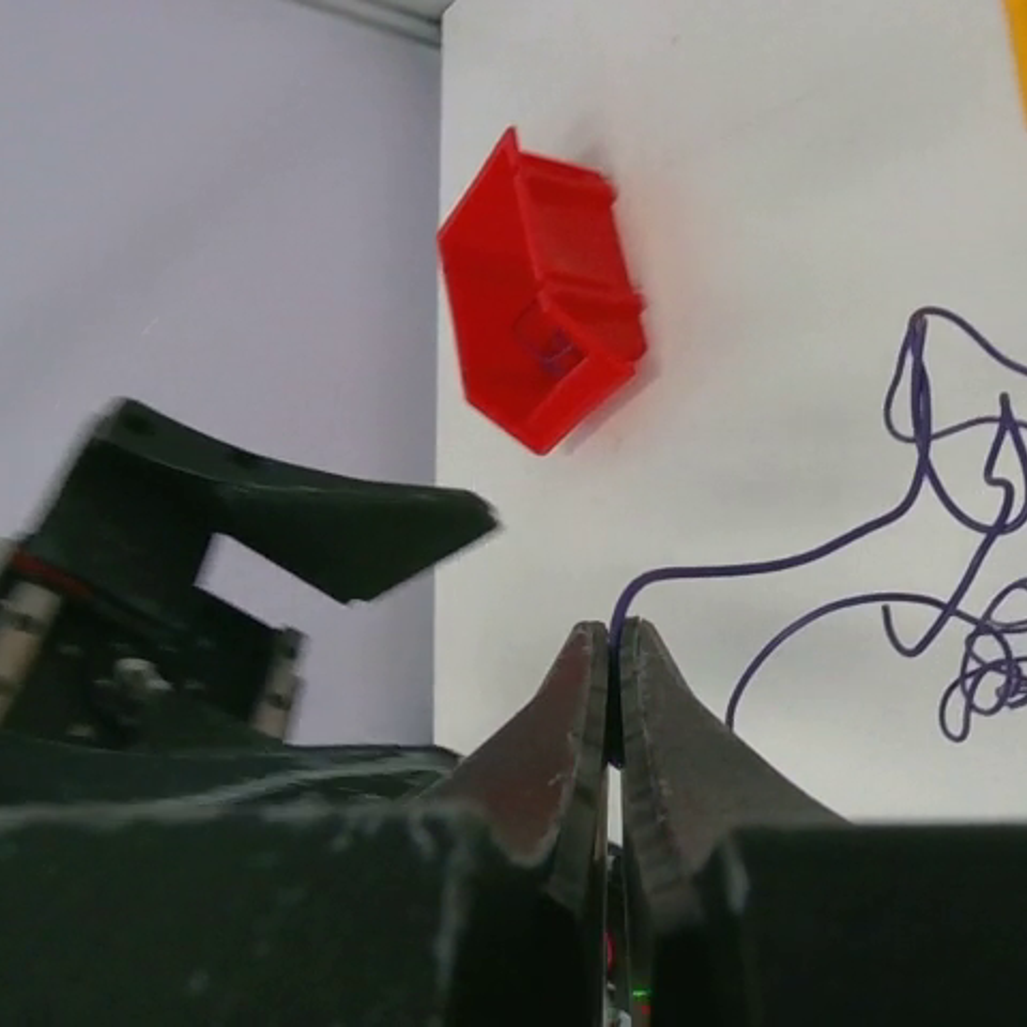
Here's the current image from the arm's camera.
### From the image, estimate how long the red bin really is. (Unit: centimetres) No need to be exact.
20

